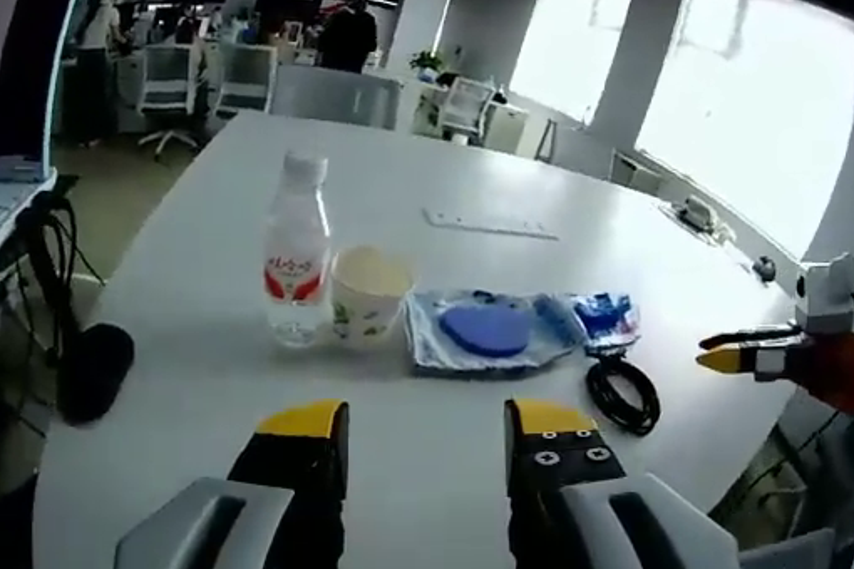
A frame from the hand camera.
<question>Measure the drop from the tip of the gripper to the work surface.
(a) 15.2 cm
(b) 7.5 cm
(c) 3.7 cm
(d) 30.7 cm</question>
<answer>a</answer>
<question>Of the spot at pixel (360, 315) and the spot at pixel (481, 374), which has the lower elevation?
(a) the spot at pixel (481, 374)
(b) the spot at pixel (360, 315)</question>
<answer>a</answer>
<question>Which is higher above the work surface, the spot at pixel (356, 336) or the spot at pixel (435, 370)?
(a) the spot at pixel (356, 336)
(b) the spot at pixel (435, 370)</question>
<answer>a</answer>
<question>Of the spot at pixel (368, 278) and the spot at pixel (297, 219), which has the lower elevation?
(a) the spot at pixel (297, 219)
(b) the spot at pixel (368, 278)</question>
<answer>b</answer>
